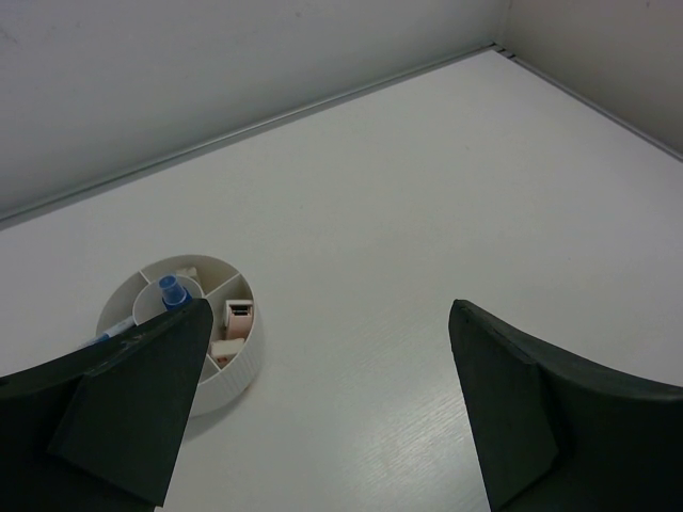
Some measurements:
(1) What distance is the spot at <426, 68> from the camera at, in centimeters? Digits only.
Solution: 85.3
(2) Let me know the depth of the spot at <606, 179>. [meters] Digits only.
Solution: 0.635
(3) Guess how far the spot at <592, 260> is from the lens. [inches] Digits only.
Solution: 21.4
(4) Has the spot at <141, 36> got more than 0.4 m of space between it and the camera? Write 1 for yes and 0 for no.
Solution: 1
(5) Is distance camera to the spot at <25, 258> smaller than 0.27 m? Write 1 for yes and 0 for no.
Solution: 0
